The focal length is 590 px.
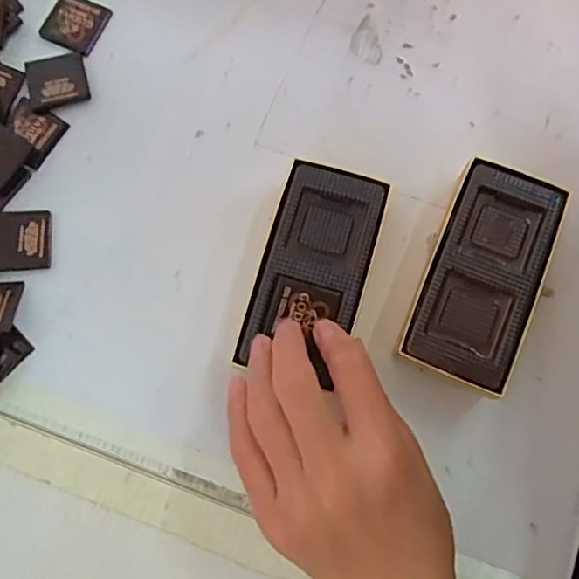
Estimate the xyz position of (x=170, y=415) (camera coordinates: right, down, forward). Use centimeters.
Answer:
(-6.4, 6.7, 32.2)

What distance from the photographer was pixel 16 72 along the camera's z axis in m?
0.352

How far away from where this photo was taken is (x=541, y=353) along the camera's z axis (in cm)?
32.3

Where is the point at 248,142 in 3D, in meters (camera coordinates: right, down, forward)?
(-0.024, -0.087, 0.347)

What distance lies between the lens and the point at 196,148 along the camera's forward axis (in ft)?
1.141

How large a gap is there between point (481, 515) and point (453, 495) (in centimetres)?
1.7

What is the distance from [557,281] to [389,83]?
0.150 meters

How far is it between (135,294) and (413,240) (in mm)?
160

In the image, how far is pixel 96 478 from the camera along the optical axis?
31.6cm

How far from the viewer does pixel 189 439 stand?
0.319 meters

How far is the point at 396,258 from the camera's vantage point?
33.4 cm

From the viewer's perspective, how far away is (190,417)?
12.71 inches

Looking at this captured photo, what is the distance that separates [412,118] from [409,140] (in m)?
0.014

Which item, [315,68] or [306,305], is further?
[315,68]

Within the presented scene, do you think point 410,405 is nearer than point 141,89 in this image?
Yes

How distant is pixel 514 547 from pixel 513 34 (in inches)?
11.50

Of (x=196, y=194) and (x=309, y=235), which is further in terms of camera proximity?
(x=196, y=194)

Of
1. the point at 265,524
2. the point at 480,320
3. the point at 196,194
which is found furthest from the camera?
the point at 196,194

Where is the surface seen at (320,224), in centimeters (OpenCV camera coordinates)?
(1.7, -3.5, 31.1)

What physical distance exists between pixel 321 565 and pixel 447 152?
22.7 cm

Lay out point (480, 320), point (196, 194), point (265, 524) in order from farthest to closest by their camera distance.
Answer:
point (196, 194)
point (480, 320)
point (265, 524)

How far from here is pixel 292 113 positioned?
0.346m

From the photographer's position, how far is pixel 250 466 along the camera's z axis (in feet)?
0.839
